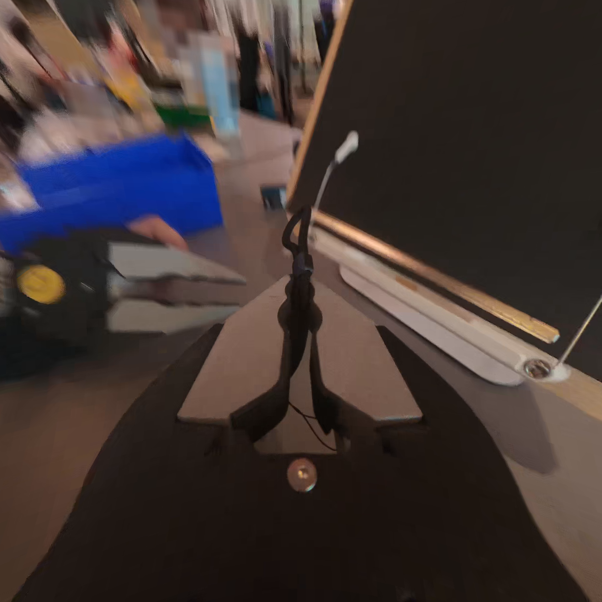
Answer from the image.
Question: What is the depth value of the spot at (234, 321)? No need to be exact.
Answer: around 0.10m

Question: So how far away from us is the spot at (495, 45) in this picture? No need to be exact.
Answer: around 0.16m

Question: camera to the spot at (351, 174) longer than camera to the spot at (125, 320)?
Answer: yes

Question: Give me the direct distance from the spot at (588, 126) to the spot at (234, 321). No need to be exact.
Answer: around 0.21m

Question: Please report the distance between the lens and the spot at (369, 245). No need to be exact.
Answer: around 0.22m

